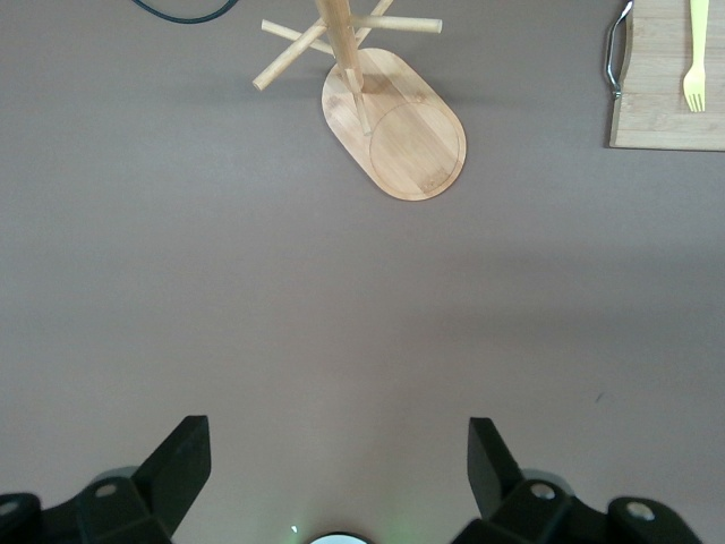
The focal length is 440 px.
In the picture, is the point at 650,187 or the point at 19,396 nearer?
the point at 650,187

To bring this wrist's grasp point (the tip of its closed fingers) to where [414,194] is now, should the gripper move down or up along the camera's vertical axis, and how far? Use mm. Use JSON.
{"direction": "up", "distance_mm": 175}

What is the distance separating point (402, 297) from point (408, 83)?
11.49 inches

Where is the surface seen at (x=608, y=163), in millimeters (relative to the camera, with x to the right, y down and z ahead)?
(331, -154, 595)

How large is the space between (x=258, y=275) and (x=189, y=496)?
1.708 ft

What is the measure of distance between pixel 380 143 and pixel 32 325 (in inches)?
23.41

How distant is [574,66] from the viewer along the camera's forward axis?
575mm

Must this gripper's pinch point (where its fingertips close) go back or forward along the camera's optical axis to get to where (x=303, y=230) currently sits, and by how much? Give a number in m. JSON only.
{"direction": "forward", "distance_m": 0.463}

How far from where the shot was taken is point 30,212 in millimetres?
637

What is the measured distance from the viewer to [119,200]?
2.065 feet

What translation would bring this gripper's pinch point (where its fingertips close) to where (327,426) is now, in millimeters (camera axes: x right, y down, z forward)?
(-49, 170, 516)

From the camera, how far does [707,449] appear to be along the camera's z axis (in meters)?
0.66

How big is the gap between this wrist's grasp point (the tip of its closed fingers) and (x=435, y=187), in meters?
0.48

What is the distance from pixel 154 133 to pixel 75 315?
303 mm

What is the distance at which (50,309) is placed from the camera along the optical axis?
66.3cm

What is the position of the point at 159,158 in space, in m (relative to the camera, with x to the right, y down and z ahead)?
(-0.293, -0.168, 0.617)

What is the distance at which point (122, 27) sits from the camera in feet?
1.93

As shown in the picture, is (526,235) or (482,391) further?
(482,391)

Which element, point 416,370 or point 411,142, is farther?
point 416,370

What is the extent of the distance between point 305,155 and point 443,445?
48.1 cm

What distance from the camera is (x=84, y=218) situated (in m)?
0.64

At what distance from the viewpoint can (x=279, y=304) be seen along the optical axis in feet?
2.12

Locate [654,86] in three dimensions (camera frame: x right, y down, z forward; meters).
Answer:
(0.371, -0.245, 0.560)

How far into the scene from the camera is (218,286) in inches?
25.46

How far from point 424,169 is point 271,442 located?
475 mm
